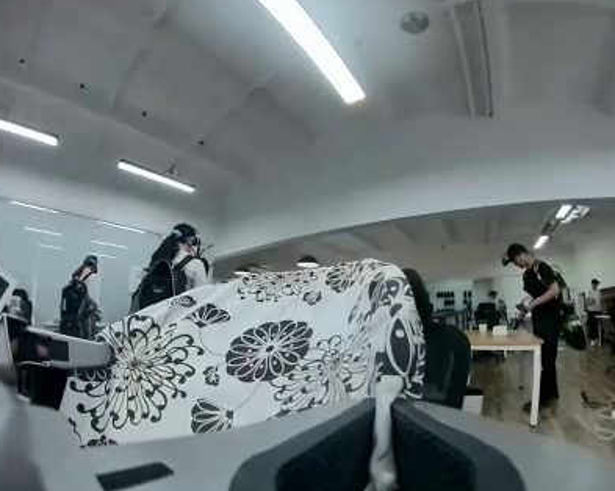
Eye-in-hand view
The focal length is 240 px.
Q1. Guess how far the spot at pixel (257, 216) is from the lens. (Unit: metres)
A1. 4.123 m.

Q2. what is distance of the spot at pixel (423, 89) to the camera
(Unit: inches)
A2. 82.4 in.

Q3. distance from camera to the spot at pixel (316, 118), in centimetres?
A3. 284.6 cm.

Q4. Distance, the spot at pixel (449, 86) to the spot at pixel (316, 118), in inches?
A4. 61.4 in.

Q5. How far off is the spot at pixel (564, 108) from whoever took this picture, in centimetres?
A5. 142.2 cm.

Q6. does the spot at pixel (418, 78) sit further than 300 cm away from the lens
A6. No.

